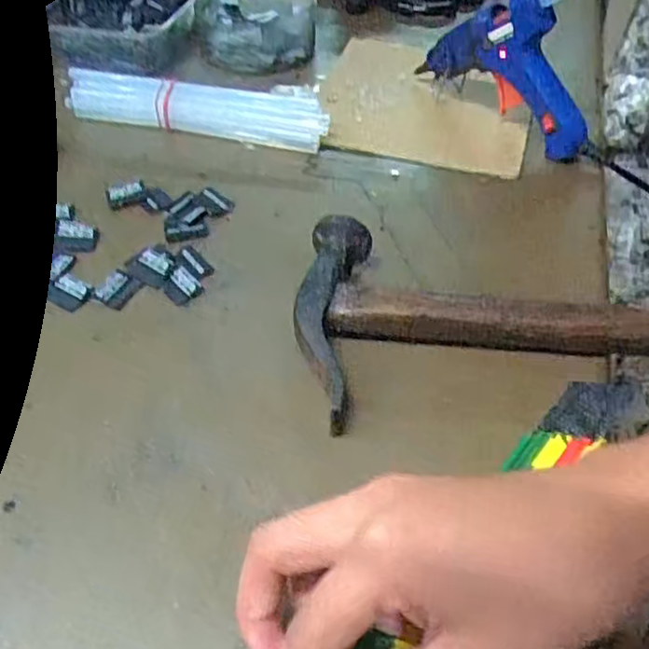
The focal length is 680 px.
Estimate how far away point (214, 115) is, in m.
0.464
